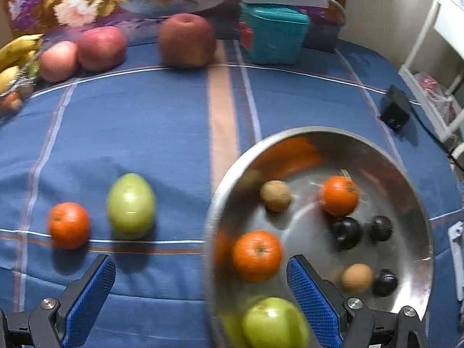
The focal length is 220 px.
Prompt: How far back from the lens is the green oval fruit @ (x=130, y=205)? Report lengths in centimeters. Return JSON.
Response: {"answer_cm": 15.3}

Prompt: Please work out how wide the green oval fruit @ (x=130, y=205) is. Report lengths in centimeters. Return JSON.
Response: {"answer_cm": 3.8}

